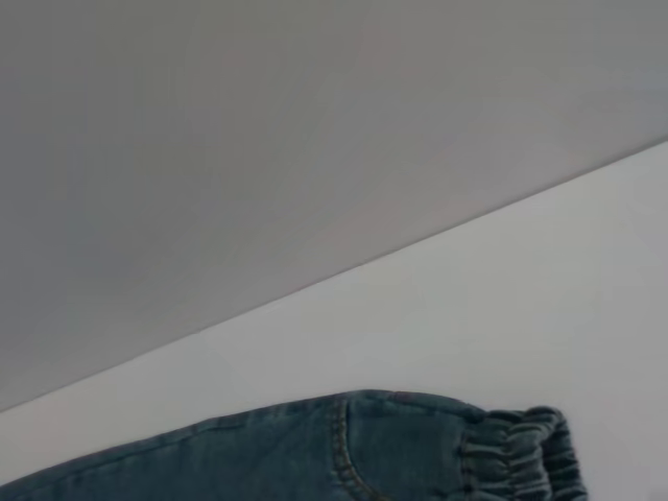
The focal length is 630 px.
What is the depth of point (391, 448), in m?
0.358
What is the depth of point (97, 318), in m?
0.490
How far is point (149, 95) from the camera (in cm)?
34.6
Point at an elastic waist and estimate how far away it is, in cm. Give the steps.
Pixel: (518, 454)
Opposite edges: (461, 454), (574, 454)
Size in the image = 574 - 461 = 113 px
Real size: about 5.6 cm
Distance = focal length * real size / size in the image = 630 * 5.6 / 113 = 31.2 cm
